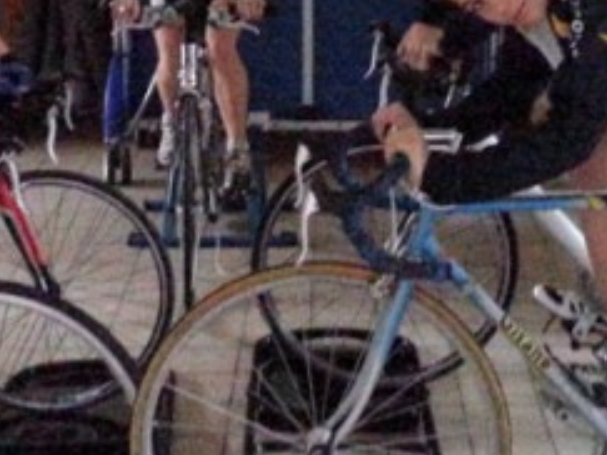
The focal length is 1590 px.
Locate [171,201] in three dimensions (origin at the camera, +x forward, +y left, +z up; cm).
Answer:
(447, 37, 7)

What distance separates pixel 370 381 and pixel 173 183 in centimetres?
197

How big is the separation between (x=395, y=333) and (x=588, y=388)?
1.28 feet

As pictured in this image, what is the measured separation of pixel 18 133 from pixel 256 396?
76 centimetres

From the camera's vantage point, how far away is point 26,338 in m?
2.86

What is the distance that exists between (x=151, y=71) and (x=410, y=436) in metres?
3.51

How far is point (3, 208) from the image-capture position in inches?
129

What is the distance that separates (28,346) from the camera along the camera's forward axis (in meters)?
2.97

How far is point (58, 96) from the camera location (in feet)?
11.6

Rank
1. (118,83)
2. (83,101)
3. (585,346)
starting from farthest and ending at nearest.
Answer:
(83,101) → (118,83) → (585,346)

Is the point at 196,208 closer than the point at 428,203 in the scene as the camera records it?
No

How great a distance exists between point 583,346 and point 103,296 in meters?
1.60

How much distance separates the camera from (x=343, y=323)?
9.74 feet

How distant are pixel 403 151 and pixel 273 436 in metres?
0.56

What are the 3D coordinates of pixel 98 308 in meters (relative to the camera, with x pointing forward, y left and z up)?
(4.30, 0.55, -0.22)

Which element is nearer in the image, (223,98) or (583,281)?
(583,281)

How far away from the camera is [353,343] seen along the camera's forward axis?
3104 mm

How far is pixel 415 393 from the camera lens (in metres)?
3.28

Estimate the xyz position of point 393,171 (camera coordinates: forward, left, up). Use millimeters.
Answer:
(2456, -138, 87)

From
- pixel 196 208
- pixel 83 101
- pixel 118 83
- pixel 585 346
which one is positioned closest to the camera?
pixel 585 346

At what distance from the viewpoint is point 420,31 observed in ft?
11.7

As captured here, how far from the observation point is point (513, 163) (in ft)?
7.96

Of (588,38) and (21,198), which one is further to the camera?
(21,198)
